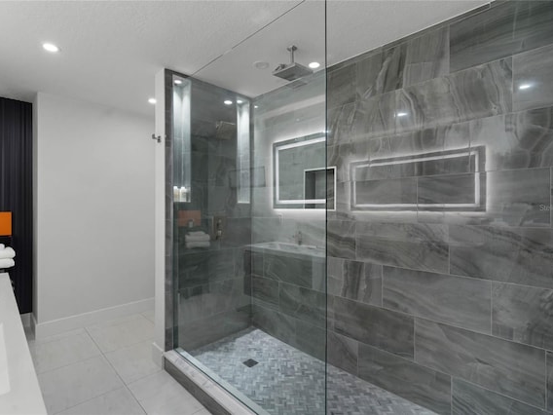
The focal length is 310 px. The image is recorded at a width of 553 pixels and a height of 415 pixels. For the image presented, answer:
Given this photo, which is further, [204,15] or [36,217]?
[36,217]

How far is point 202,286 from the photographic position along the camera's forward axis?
94.3 inches

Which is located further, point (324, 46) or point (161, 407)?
point (161, 407)

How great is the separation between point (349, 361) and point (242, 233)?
131 centimetres

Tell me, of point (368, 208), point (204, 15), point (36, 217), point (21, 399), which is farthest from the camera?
point (36, 217)

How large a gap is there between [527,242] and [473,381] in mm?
857

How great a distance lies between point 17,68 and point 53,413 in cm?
263

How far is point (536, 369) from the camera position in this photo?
165 cm

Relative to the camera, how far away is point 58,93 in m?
2.98

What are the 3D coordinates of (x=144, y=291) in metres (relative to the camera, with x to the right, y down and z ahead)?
(-1.64, 1.04, 3.75)

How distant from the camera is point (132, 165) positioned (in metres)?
3.64

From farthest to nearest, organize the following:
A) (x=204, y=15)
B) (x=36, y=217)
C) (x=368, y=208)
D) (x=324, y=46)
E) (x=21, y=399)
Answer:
(x=36, y=217) → (x=368, y=208) → (x=204, y=15) → (x=324, y=46) → (x=21, y=399)

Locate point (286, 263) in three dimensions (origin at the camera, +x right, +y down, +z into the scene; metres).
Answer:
(0.06, 0.32, 1.76)

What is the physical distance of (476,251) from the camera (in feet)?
6.05

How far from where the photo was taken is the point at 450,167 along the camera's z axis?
1.93 metres

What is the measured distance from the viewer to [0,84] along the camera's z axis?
2733 mm

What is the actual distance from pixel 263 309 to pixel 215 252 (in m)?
0.61

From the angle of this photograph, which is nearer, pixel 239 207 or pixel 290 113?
pixel 290 113

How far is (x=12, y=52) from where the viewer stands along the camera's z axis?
217 centimetres

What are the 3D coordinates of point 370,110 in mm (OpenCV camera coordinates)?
(689, -714, 2303)

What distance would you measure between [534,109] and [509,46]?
1.23 feet

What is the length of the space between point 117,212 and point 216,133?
1997 millimetres

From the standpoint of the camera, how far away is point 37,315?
2980mm
